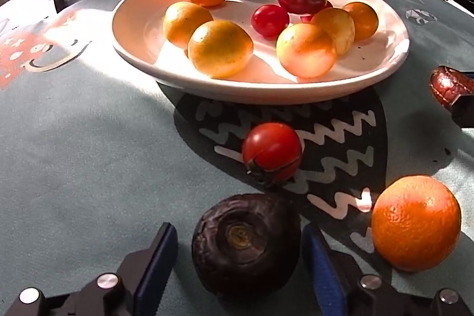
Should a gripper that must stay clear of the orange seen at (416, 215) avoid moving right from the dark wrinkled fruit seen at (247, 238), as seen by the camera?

yes

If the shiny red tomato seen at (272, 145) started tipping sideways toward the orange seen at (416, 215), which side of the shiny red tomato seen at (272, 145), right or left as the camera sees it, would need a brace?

right

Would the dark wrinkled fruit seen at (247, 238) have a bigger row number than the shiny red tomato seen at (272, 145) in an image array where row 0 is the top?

yes

